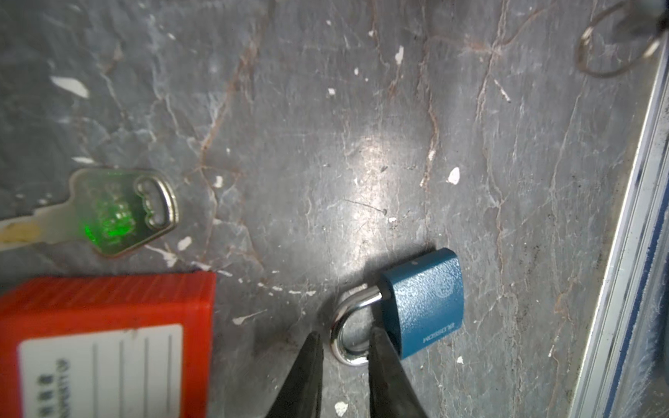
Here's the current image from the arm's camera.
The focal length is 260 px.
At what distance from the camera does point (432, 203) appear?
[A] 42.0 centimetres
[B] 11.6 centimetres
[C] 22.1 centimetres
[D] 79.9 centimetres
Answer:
B
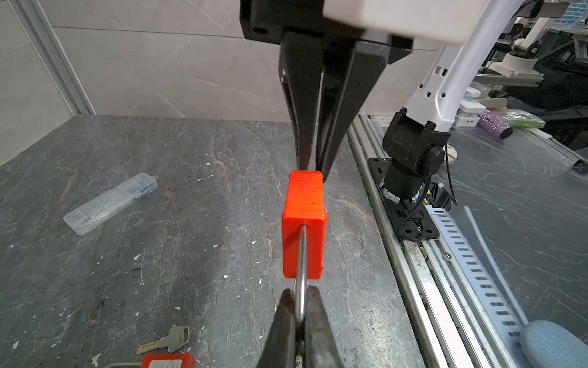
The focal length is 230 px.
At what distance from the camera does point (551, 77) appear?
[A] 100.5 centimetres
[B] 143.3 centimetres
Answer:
A
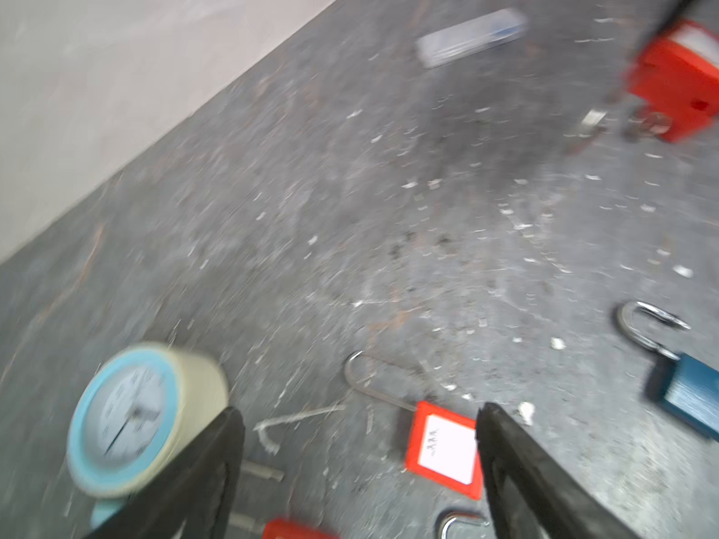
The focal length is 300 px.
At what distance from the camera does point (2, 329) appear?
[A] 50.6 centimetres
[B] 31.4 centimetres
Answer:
B
